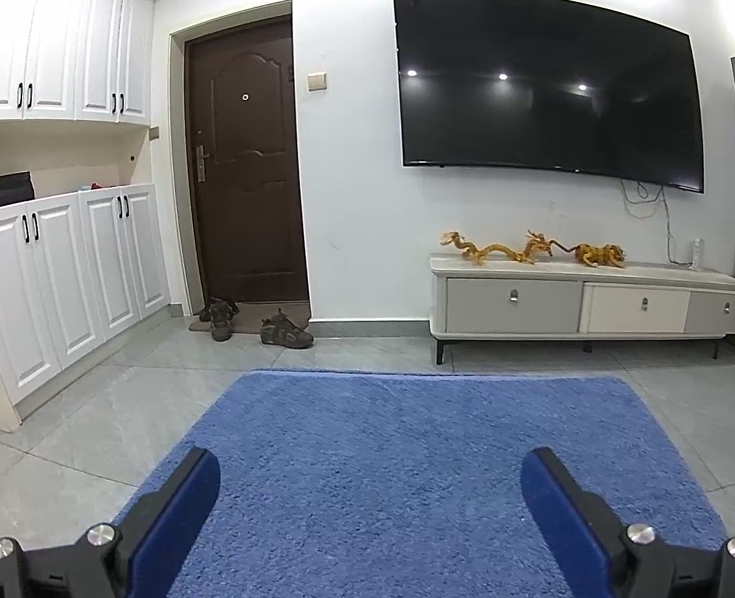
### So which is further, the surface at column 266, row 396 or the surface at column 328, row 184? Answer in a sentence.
The surface at column 328, row 184 is the more distant one.

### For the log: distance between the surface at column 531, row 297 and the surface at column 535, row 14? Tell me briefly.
Estimated: 1.35 m.

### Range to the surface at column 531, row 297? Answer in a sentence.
The depth is 1.55 m.

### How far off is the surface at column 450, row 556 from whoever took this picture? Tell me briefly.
About 0.27 m from the camera.

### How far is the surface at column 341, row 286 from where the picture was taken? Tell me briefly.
1.98 m.

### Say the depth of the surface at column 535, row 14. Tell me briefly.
1.39 m.

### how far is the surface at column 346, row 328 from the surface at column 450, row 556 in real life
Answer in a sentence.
My estimate is 1.76 m.

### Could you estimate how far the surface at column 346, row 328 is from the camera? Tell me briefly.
2.02 m.

